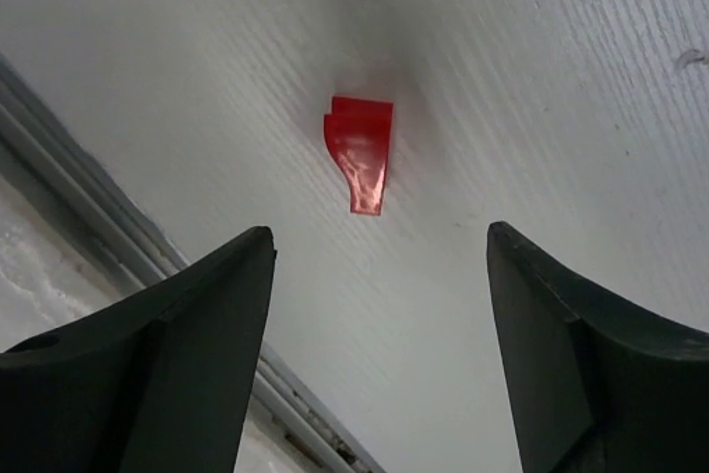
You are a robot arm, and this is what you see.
If this photo were rotated a quarter turn clockwise, would the small red wedge at pixel (362, 149) end up above or below the metal rail at pixel (77, 176)? below
On the horizontal interval spanning the centers of the small red wedge at pixel (362, 149) and the metal rail at pixel (77, 176), which end, left or right, is the small red wedge at pixel (362, 149) at? right
